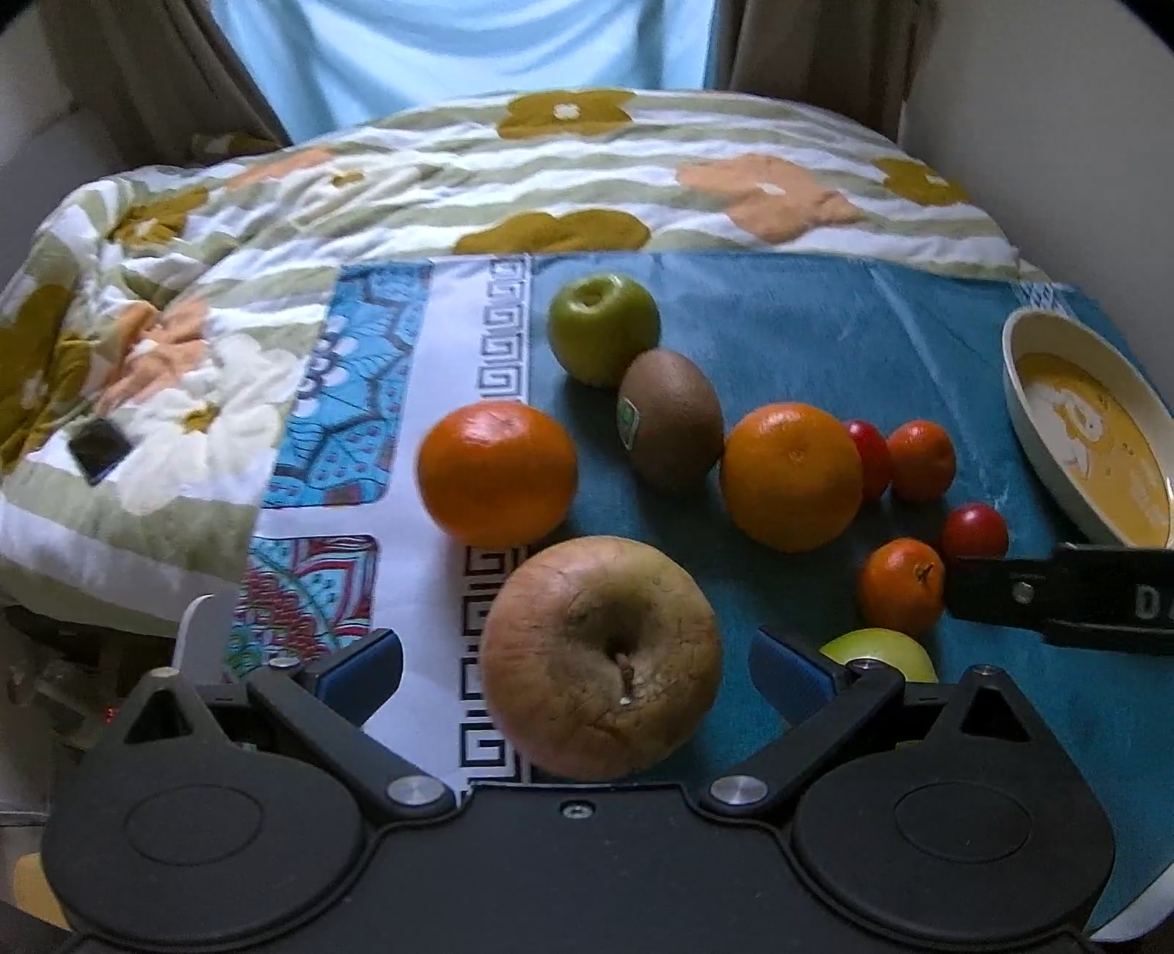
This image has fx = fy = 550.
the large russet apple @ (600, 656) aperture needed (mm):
70
